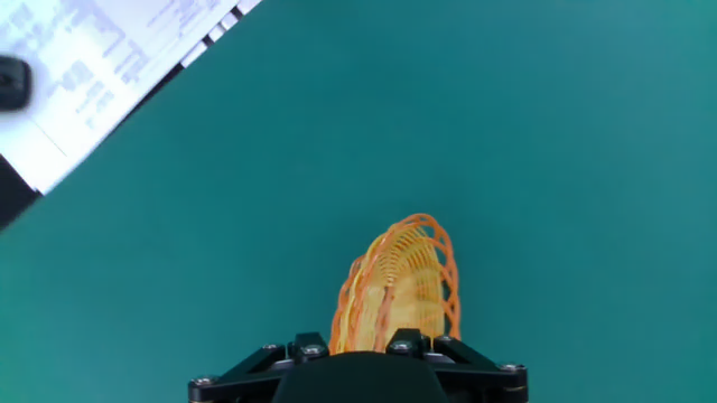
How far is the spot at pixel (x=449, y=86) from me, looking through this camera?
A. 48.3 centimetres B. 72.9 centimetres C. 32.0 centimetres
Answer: A
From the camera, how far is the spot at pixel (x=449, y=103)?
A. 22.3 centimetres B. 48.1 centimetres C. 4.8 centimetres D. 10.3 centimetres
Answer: B
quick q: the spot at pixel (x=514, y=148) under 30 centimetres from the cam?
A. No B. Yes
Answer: A
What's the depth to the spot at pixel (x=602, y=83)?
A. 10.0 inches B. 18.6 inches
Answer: B
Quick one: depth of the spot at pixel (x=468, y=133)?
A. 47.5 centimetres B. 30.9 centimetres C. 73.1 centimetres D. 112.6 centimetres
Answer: A
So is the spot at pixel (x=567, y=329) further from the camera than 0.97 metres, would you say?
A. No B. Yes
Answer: A
